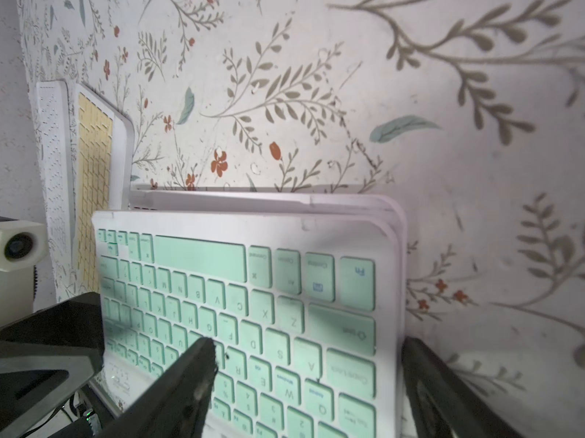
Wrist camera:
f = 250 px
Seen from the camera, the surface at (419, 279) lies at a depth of 91 mm.
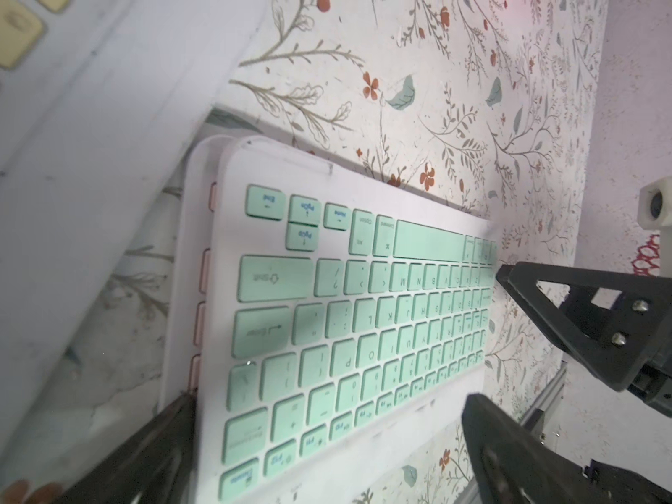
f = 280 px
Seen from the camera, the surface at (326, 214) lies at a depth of 115 mm.
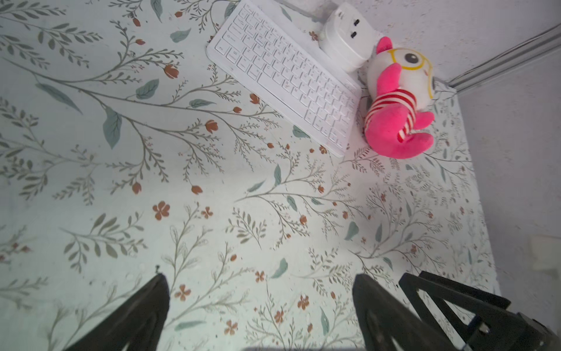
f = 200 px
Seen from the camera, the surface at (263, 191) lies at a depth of 242 mm.
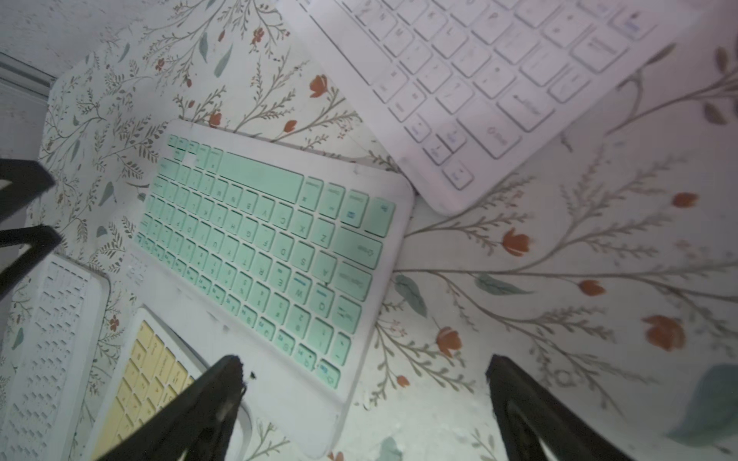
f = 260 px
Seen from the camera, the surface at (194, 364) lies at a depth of 193 mm.
